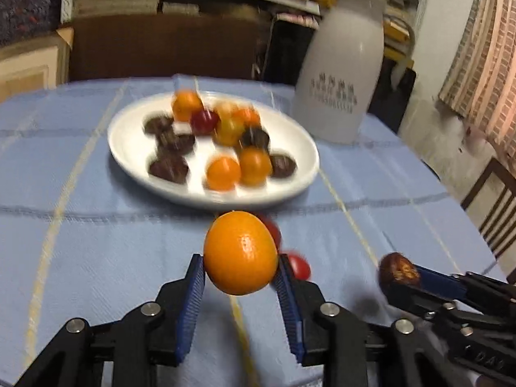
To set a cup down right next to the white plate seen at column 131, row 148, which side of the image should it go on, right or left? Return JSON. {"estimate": "left"}
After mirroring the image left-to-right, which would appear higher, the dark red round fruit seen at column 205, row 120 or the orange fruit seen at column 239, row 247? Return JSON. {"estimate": "the dark red round fruit"}
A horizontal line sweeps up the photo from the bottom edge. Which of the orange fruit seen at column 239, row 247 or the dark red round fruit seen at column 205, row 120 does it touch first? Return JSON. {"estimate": "the orange fruit"}
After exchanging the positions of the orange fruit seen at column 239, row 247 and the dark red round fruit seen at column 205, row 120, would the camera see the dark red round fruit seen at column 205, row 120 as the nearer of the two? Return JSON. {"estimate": "yes"}
